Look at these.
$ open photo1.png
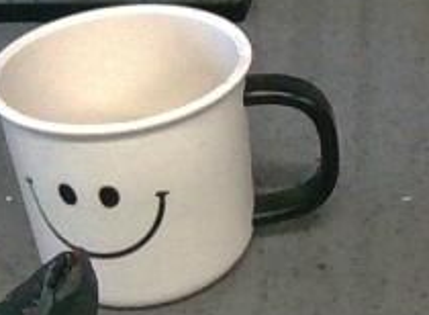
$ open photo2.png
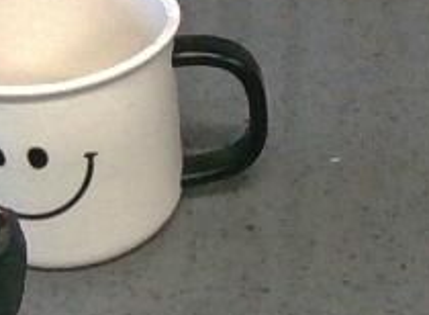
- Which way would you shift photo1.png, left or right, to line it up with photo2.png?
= left
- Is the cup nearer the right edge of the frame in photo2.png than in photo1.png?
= no
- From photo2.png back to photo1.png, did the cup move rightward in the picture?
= yes
